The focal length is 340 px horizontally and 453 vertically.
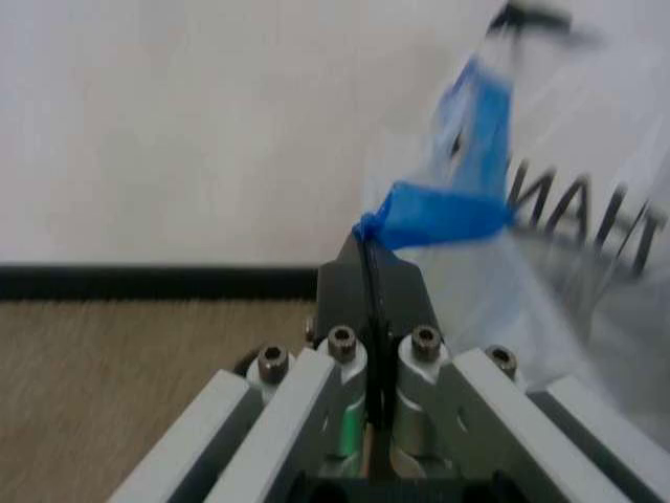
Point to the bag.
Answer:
[543, 240]

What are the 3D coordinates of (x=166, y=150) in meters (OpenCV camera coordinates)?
(-0.195, -0.091, 0.397)

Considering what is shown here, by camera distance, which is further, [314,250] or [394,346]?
[314,250]

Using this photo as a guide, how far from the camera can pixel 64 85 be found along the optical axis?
1.149 feet

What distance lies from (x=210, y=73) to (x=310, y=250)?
8.63 inches

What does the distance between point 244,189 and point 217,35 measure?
13.9 centimetres

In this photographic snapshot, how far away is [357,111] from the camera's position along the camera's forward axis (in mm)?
402

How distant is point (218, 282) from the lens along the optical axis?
503mm

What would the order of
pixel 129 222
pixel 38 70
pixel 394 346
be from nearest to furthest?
1. pixel 394 346
2. pixel 38 70
3. pixel 129 222

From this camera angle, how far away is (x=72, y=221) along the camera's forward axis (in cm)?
42.8

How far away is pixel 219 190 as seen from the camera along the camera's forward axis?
431 mm

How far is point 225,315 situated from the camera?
50.6 cm

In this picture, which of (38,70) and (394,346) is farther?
(38,70)

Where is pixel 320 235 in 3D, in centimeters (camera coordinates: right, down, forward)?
(-1.8, -2.0, 48.6)

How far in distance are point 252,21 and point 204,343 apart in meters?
0.317

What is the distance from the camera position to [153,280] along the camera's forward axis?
19.21 inches

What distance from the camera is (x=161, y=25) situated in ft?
1.096

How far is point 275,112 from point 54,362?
0.373m
